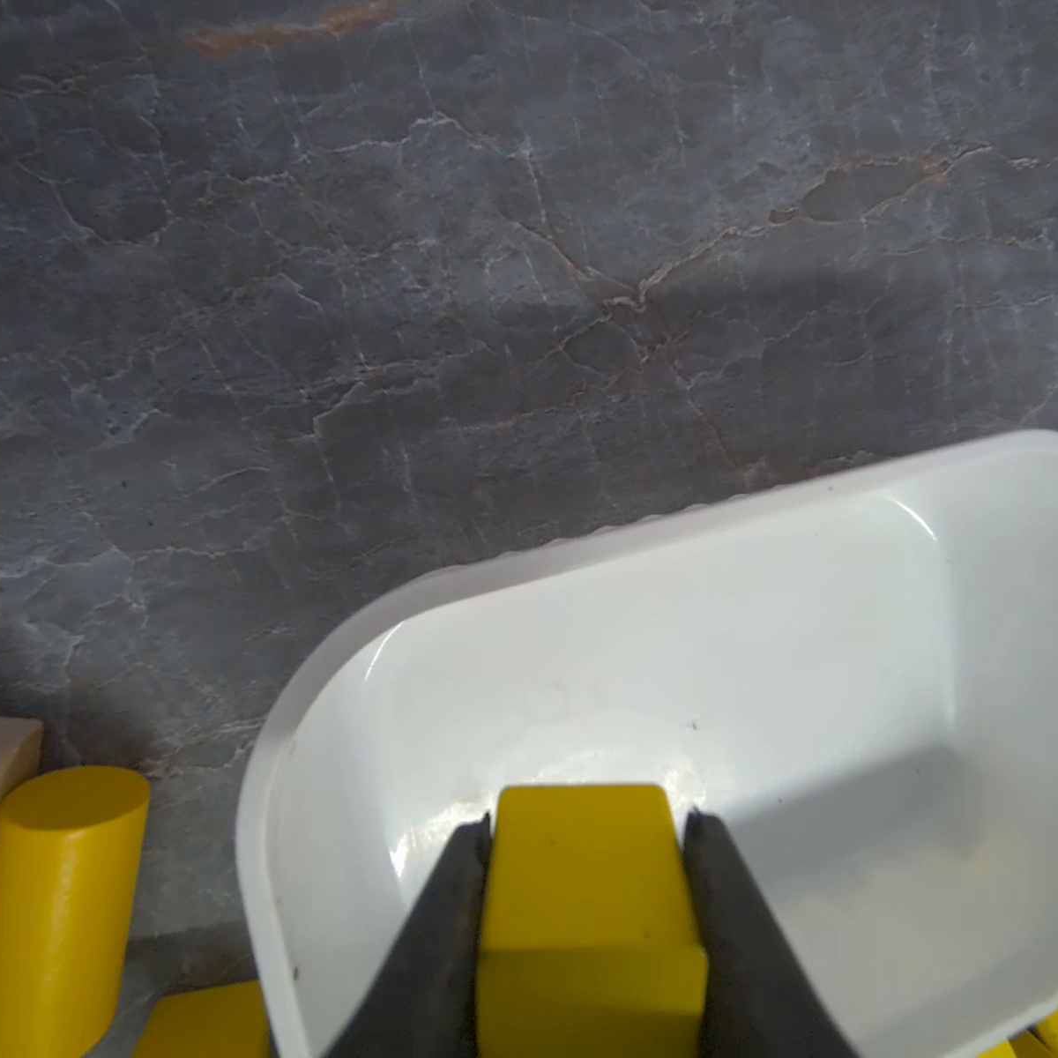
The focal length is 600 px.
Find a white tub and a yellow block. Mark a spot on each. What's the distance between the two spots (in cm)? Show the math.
White tub: at (1048, 512), depth ~ 18.0 cm
Yellow block: at (589, 927), depth ~ 7.1 cm
Offset across the image ~ 14.9 cm
Depth offset = 18.0 - 7.1 = 10.9 cm
Distance = sqrt(offset across the image**2 + depth offset**2) = sqrt(14.9**2 + 10.9**2) = 18.5 cm
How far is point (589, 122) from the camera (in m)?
0.184
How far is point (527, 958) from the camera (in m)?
0.068
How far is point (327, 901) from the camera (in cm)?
15.2
